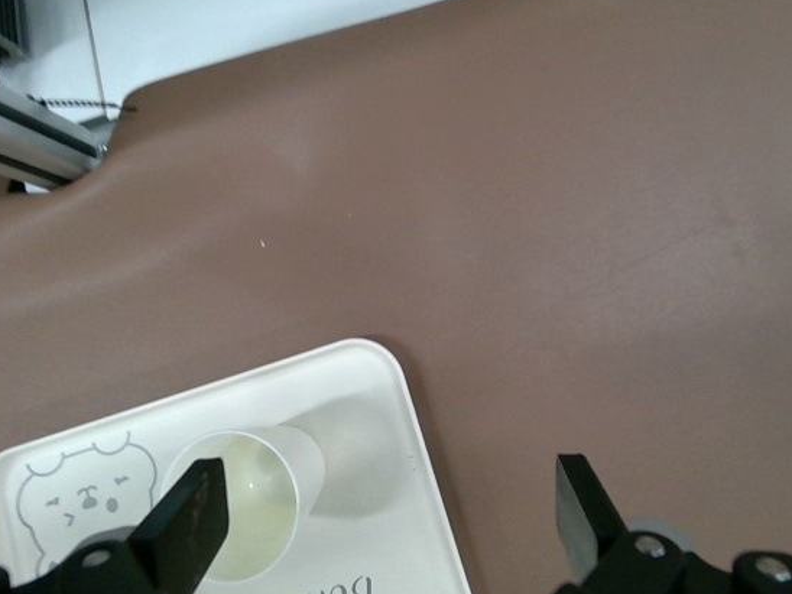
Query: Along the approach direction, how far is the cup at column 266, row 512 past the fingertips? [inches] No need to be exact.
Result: 7 in.
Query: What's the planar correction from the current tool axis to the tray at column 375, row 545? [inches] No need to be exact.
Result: 1 in left / 6 in down.
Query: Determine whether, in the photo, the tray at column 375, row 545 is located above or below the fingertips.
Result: Below.
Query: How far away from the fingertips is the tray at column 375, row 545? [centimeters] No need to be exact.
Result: 23 cm.
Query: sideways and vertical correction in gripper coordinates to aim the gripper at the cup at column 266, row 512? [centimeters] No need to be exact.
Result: 9 cm left / 13 cm down.
